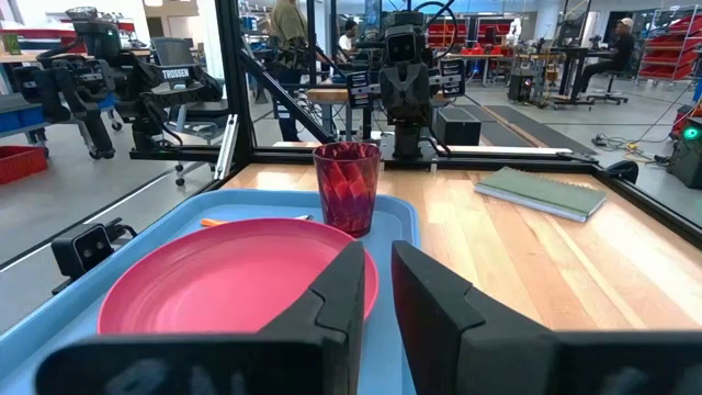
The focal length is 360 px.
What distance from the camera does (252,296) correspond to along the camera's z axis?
1.197 ft

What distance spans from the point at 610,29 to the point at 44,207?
21.333ft

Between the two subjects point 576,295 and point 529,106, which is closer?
point 576,295

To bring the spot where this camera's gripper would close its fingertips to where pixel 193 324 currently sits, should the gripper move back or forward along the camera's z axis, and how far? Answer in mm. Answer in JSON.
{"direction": "forward", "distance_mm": 221}

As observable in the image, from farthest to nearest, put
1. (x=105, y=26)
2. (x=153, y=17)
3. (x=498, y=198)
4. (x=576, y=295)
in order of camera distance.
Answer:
(x=153, y=17) → (x=105, y=26) → (x=498, y=198) → (x=576, y=295)

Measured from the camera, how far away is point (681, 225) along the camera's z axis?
49.6 centimetres

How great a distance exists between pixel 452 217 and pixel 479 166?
0.25 metres

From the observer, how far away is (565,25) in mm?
4704

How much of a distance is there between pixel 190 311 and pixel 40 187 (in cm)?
357.8

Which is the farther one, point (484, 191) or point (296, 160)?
point (296, 160)

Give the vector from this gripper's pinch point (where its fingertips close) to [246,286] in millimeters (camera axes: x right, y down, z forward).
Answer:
(-120, 75, 270)

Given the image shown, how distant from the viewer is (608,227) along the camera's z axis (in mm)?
510

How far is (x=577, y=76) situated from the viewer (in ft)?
16.12

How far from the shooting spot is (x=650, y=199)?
0.57 metres

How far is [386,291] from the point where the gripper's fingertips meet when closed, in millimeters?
289

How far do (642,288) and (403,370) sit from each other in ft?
0.97

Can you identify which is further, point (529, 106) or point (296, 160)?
point (529, 106)

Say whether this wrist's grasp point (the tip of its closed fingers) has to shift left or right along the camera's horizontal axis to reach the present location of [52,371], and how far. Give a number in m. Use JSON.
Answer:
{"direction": "left", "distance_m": 0.040}

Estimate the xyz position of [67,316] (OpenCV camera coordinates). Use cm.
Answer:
(-26.7, 11.2, 33.4)

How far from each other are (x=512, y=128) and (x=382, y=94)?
4.08m

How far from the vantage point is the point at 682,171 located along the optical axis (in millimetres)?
3062

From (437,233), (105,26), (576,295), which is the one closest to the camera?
(576,295)

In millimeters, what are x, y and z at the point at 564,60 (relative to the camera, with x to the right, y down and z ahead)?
(2967, -1898, 4872)

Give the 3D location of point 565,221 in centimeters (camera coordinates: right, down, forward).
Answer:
(32.5, 3.4, 53.3)

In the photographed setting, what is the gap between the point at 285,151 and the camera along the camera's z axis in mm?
832

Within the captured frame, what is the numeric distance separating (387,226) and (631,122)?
206.87 inches

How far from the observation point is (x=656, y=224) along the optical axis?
51.9 centimetres
